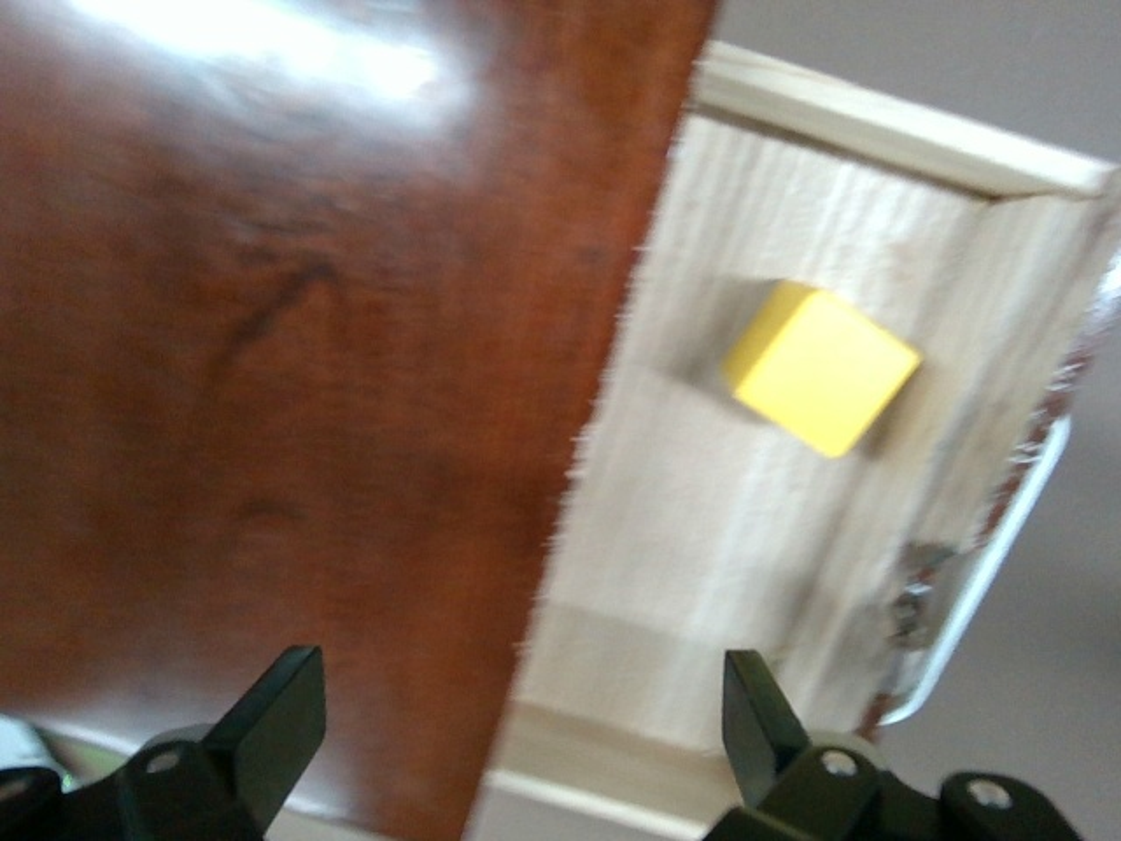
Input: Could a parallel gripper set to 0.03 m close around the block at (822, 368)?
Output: No
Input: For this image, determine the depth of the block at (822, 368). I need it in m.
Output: 0.254
